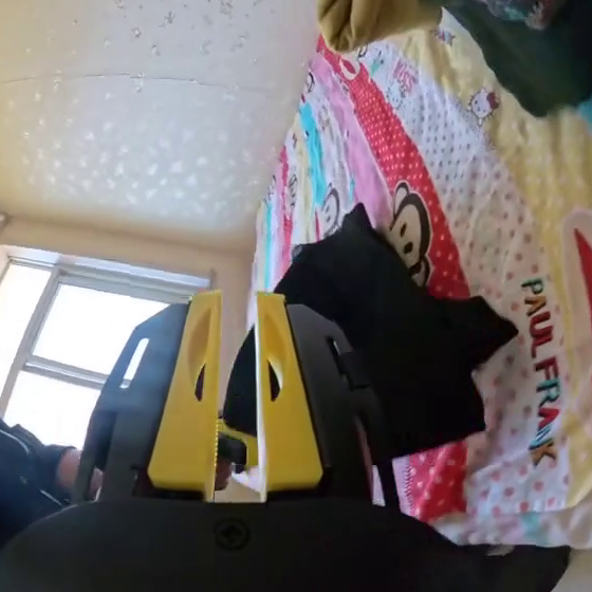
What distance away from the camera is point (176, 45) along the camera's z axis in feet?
3.849

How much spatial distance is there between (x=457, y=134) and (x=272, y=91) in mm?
1438

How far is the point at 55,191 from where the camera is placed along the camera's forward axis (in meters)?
1.817

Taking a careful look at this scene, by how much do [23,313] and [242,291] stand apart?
2.015 m

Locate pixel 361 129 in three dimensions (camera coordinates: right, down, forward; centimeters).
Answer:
(20.8, -48.1, 79.6)

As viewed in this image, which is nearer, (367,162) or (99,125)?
(367,162)

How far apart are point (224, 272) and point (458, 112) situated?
7.290ft

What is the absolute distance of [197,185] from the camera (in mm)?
2007

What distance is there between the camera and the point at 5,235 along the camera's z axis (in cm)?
187.4

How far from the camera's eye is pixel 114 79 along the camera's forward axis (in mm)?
1249

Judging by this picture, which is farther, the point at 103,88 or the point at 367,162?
the point at 103,88

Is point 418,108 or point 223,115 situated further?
point 223,115

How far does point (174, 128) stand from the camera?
1.607 m

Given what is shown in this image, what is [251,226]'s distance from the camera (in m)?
2.424

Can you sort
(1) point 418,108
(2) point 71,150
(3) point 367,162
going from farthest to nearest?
(2) point 71,150, (3) point 367,162, (1) point 418,108

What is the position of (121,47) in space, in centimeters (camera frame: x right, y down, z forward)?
(-86.9, -140.9, 109.7)

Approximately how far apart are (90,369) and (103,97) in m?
1.983

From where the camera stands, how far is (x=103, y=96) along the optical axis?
131.4cm

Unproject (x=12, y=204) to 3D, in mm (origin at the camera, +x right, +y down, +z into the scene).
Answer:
(-2527, -894, 1795)

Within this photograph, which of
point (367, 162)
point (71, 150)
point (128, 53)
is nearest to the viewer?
point (367, 162)

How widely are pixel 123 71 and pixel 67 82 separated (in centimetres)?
40.0

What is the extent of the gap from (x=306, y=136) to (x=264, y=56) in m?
0.576

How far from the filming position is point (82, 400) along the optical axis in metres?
1.748
